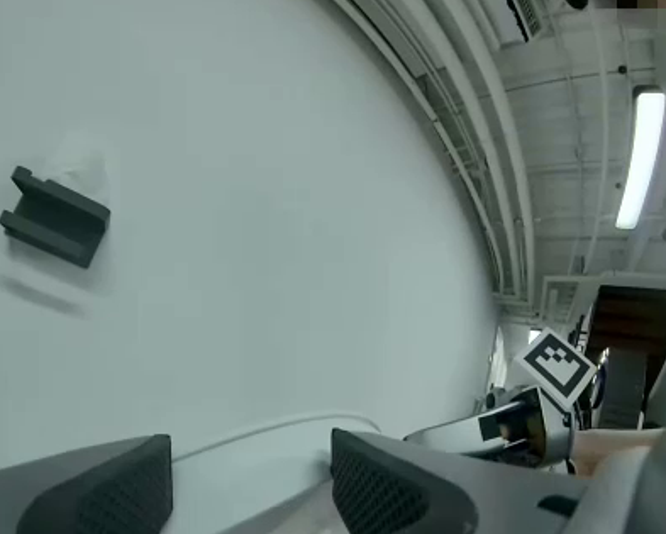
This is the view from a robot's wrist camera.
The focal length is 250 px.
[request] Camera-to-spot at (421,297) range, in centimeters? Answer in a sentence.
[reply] Judging by eye, the spot at (421,297) is 137.2 cm from the camera.
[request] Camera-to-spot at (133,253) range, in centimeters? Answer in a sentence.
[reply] Judging by eye, the spot at (133,253) is 38.8 cm from the camera.
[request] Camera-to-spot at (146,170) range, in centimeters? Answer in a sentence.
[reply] Judging by eye, the spot at (146,170) is 42.0 cm from the camera.
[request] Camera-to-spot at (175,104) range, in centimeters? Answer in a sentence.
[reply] Judging by eye, the spot at (175,104) is 47.5 cm from the camera.
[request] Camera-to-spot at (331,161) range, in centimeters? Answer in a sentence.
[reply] Judging by eye, the spot at (331,161) is 86.8 cm from the camera.
